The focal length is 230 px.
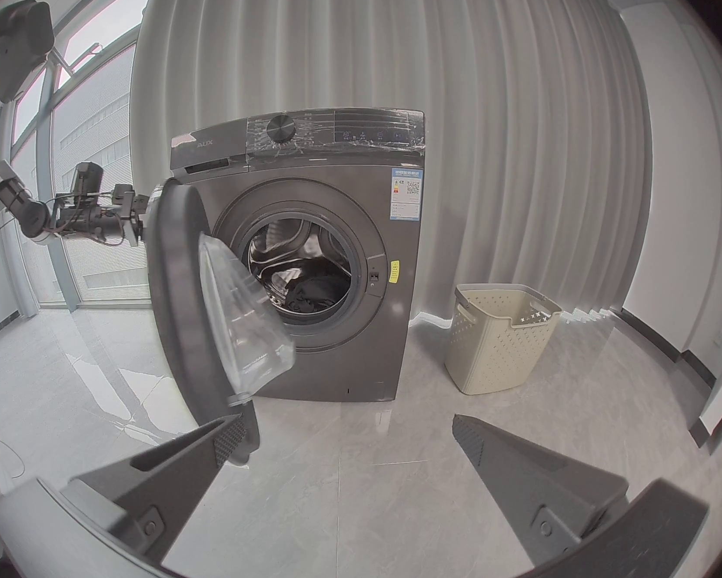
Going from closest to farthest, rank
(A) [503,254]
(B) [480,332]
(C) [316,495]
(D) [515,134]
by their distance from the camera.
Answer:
1. (C) [316,495]
2. (B) [480,332]
3. (D) [515,134]
4. (A) [503,254]

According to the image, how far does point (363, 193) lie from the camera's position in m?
0.457

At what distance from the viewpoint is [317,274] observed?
0.686 m

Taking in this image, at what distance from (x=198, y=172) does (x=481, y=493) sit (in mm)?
1066

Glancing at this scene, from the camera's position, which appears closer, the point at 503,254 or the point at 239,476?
the point at 239,476

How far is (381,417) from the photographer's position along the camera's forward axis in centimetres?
67.0

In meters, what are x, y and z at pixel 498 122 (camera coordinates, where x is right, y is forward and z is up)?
(0.648, 0.832, 0.777)

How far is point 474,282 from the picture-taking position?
1.148 m

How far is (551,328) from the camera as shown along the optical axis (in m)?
0.663

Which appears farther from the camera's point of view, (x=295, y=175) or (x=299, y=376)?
(x=299, y=376)

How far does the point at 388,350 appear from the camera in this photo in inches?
24.48

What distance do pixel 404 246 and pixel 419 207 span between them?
0.092m

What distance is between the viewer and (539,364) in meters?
0.885

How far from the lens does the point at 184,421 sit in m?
0.558

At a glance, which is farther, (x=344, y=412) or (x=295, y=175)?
(x=344, y=412)

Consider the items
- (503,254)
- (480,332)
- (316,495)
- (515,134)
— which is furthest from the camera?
(503,254)

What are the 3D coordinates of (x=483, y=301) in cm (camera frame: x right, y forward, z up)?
(49.7, 85.9, -4.6)

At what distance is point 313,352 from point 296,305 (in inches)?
6.05

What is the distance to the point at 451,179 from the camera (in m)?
0.986

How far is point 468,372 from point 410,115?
766 mm

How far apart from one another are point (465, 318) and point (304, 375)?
0.557 meters

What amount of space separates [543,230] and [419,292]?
805mm

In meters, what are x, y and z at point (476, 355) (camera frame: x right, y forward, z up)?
(0.378, 0.677, -0.212)
